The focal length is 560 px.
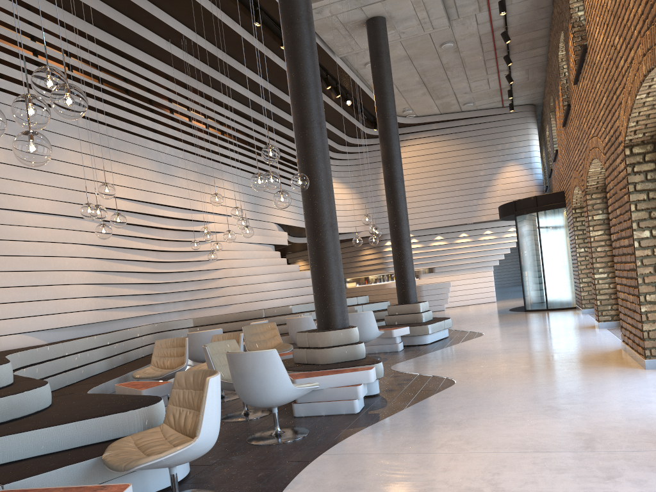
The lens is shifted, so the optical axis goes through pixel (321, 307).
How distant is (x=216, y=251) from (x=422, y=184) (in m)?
10.4

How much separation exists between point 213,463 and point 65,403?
3.94 feet

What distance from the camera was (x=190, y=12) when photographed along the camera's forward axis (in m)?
8.95

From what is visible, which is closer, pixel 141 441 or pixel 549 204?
pixel 141 441

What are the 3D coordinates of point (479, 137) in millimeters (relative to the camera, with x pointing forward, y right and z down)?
(17865, 5000, -5367)

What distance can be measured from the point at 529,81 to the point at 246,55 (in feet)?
28.3

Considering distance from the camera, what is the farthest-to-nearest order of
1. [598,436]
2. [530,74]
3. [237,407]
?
[530,74], [237,407], [598,436]

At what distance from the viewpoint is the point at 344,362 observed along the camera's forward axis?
616 cm

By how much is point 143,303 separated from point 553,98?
10548mm

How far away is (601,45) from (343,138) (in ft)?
36.9

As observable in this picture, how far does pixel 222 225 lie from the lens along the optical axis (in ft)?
36.7

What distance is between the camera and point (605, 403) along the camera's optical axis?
449 centimetres

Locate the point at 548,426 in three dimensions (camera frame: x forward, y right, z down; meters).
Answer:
(4.07, 1.64, 0.86)

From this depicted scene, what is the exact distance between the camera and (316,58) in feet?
20.9

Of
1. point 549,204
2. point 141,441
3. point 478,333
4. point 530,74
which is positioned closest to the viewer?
point 141,441

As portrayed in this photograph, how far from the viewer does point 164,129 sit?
9.65 m

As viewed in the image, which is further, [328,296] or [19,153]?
[328,296]

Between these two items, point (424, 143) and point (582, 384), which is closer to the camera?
point (582, 384)

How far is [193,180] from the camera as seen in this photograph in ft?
33.9

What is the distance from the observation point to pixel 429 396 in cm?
560

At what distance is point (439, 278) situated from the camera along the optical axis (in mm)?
19490

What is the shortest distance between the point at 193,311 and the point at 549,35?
32.2 feet

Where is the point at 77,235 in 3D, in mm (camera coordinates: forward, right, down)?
(7560, -3261, -959)
